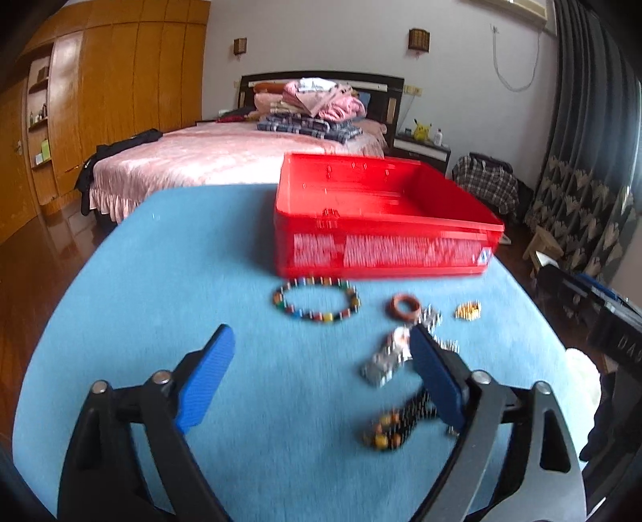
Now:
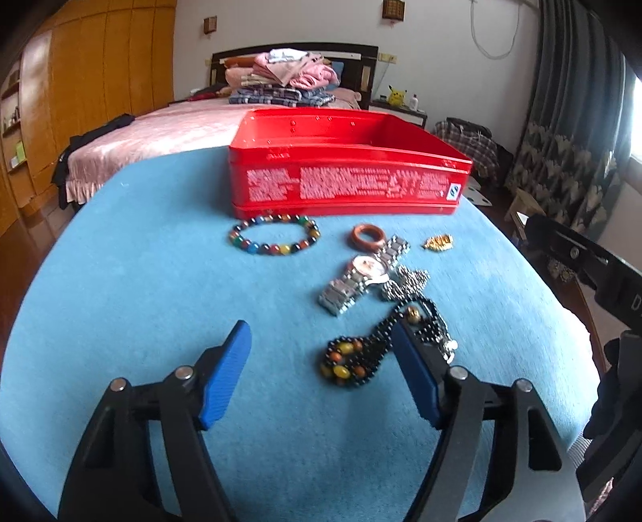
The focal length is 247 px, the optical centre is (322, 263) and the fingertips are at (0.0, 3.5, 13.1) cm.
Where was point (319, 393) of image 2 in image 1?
[359, 457]
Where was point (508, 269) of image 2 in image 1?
[528, 333]
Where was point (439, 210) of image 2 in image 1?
[469, 274]
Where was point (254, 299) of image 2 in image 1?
[300, 367]
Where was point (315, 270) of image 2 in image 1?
[357, 342]
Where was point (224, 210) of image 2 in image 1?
[264, 266]
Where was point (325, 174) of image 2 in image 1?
[369, 242]
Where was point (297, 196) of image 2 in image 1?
[341, 263]
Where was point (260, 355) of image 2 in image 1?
[307, 422]
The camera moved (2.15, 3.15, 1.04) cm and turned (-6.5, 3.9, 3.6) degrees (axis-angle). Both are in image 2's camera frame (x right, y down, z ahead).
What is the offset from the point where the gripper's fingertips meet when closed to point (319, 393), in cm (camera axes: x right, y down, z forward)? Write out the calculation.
Match in image 1: (359, 457)
Lens distortion: too large to triangulate
Depth by eye ≈ 11.1 cm
Right of the camera ≈ -0.2 cm
Down from the camera ≈ 6.5 cm
Offset = (right, down, depth) - fingertips = (-0.2, 6.5, 11.1) - (0.0, 3.5, 13.1) = (-0.2, 3.0, -2.0) cm
Would the fingertips close on that exact spot? no
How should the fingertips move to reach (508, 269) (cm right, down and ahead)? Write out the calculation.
Match in image 1: (528, 333)
Lens distortion: too large to triangulate
Depth by eye ≈ 19.1 cm
Right of the camera ≈ 18.2 cm
Down from the camera ≈ 0.6 cm
Offset = (right, down, depth) - fingertips = (18.2, 0.6, 19.1) - (0.0, 3.5, 13.1) = (18.2, -2.9, 6.0) cm
Would the fingertips close on that exact spot? no
